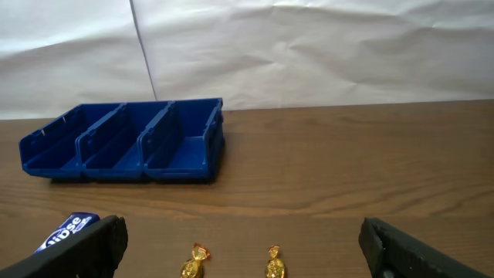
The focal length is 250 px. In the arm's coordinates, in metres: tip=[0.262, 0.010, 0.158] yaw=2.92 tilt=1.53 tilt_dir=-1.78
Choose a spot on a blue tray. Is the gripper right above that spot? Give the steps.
Blue tray: at (155, 140)
Spot straight below the gripper: below the image
Gap right in the image ≈ -0.158 m
Gap up in the image ≈ 0.268 m
Image right, in the arm's axes = (cos(yaw), sin(yaw)) = (cos(2.92), sin(2.92)) = (-0.976, 0.220)
Image up, in the arm's axes = (-sin(yaw), cos(yaw)) = (-0.220, -0.976)
Move = gap right · image right + gap up · image up = -0.158 · (-0.976, 0.220) + 0.268 · (-0.220, -0.976) = (0.095, -0.296) m
Goal = tip + move = (0.262, 0.010) + (0.095, -0.296) = (0.357, -0.286) m
Length of the move = √(0.095² + (-0.296)²) = 0.311 m
Lined up (within 0.02 m)? 0.311 ≥ 0.02, so no
